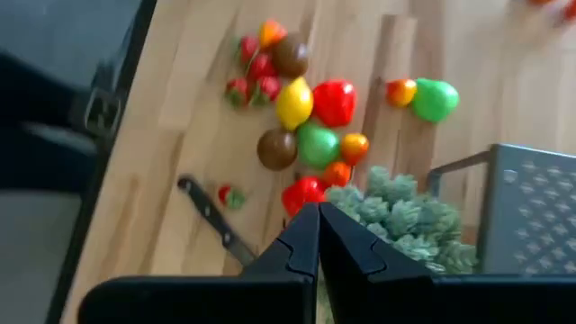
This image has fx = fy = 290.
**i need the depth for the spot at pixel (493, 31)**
364 millimetres.

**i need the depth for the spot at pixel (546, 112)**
342 millimetres.

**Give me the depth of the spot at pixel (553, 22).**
359 millimetres.

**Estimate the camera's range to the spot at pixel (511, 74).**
354 millimetres.

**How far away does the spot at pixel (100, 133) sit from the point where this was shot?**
359 millimetres.

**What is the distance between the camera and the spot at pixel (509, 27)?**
363 millimetres.

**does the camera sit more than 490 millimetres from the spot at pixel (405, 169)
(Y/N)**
N.

